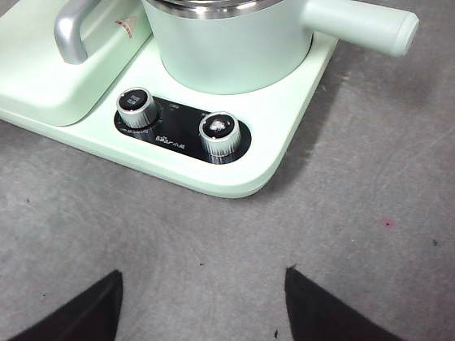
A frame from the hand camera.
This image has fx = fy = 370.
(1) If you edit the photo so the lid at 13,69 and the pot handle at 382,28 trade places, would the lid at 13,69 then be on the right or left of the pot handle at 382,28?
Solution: right
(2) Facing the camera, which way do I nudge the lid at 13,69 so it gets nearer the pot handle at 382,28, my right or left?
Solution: left
